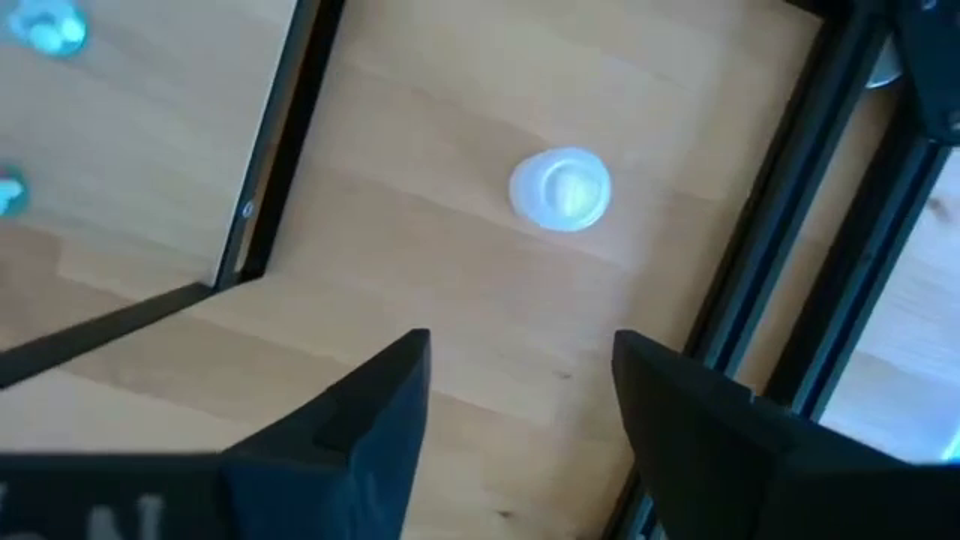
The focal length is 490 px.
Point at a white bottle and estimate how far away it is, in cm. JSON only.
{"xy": [561, 189], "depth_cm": 18.6}
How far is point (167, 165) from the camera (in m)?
0.188
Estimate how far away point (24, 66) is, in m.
0.179
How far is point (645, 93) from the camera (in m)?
0.239
